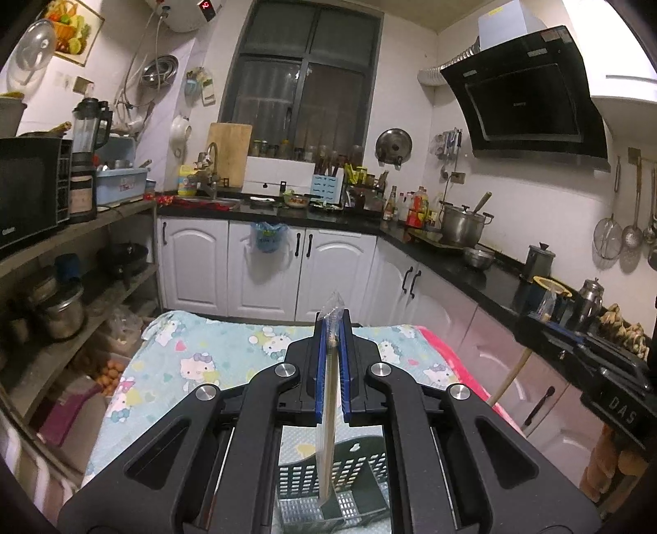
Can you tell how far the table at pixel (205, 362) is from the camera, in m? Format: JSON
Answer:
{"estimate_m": 0.460}
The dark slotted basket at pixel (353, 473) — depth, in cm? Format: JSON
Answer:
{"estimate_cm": 23.2}
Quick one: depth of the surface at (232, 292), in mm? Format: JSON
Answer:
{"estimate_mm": 1377}
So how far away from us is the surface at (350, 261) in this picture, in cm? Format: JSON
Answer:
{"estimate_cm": 143.2}
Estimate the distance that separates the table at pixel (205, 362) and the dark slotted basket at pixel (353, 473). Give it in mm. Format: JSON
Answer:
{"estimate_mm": 372}
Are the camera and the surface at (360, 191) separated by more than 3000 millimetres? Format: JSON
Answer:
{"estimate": false}
